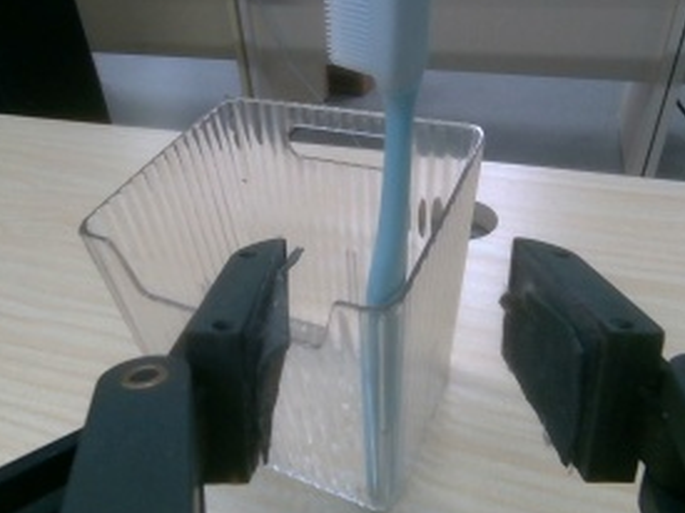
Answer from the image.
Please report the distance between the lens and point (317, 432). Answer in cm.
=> approx. 18.8 centimetres
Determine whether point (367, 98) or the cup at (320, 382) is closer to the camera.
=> the cup at (320, 382)
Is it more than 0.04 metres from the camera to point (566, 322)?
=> yes
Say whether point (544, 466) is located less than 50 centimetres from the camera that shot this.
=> yes
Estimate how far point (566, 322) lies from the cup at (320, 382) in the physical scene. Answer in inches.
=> approx. 4.0 inches
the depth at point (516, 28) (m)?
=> approx. 1.410 metres
